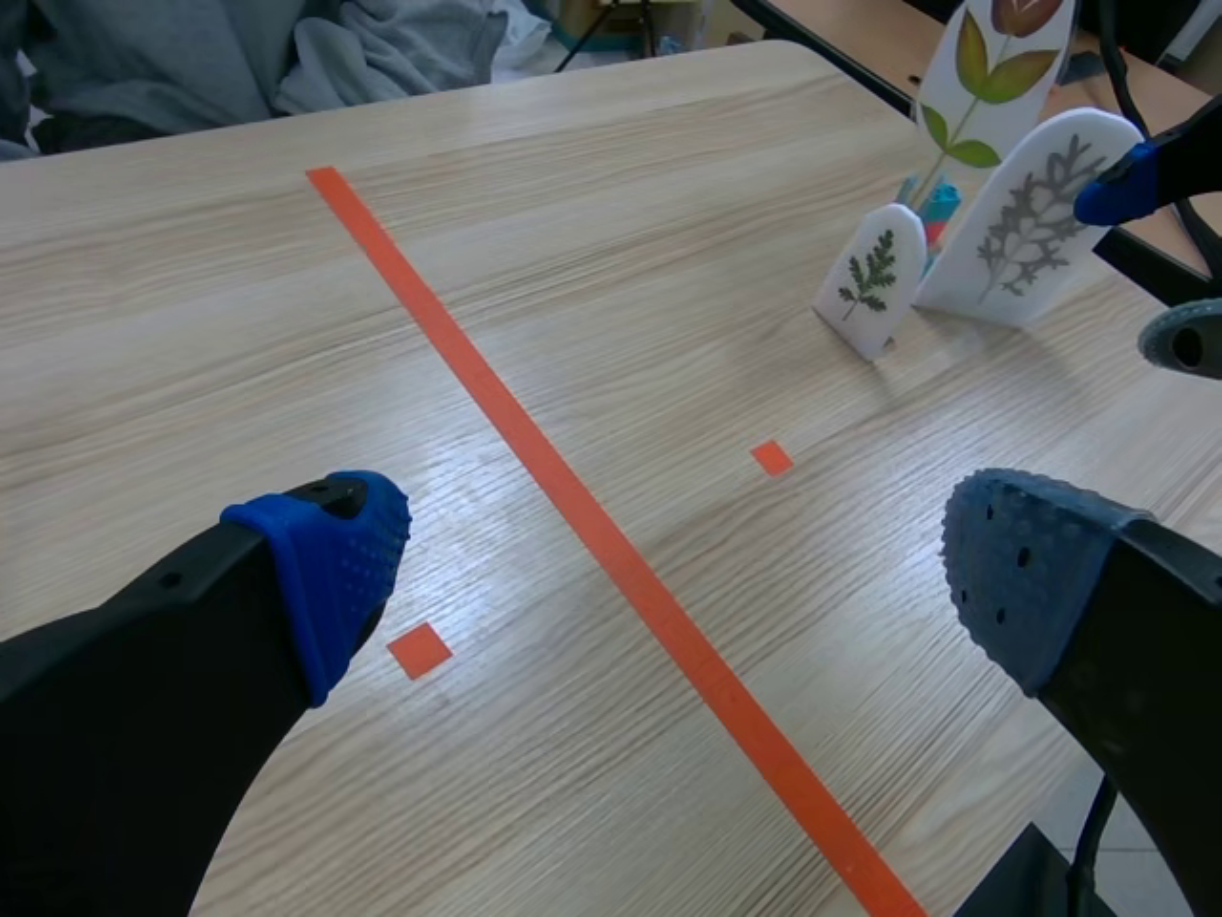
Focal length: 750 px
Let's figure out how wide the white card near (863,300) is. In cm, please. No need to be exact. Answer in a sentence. To grasp the white card near (863,300), the gripper must open about 5 cm.
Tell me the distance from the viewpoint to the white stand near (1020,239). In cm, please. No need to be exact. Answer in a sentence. Seen from the camera, the white stand near (1020,239) lies at a depth of 48 cm.
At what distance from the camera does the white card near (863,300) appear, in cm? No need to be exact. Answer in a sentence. The camera is separated from the white card near (863,300) by 47 cm.
